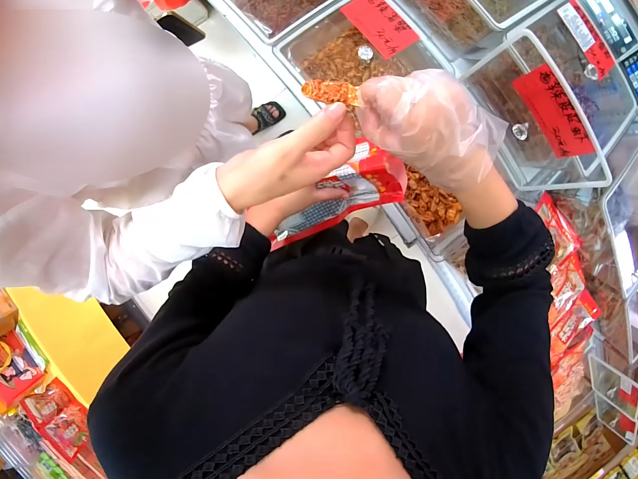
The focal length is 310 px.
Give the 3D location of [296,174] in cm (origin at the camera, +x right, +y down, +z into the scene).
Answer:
(-1.7, -5.0, 23.7)

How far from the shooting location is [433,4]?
506 mm

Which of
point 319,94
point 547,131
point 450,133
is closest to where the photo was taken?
point 450,133

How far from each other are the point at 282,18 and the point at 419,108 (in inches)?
27.06

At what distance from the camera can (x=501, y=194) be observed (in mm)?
257

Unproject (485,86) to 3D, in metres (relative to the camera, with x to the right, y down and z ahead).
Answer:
(0.364, -0.321, 0.543)

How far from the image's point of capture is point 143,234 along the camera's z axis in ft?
0.86

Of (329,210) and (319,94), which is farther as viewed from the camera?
(329,210)

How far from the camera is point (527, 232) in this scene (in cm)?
26.4

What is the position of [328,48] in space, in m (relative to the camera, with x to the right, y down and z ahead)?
(0.028, -0.482, 0.683)

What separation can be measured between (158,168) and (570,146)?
637 mm

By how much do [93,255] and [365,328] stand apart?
10.30 inches

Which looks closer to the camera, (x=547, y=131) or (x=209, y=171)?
(x=209, y=171)

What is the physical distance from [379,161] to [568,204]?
0.60 metres

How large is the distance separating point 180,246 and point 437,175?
23.5 centimetres

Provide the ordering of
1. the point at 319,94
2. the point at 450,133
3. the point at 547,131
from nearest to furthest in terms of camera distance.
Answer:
the point at 450,133, the point at 319,94, the point at 547,131

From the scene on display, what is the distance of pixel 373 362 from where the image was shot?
0.22m

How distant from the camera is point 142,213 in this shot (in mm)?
269

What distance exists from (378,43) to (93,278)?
64.8cm

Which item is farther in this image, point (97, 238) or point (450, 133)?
point (97, 238)

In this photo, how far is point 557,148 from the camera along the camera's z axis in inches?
15.98

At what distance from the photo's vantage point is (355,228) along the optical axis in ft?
4.00

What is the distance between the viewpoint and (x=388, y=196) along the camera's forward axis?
16.63 inches
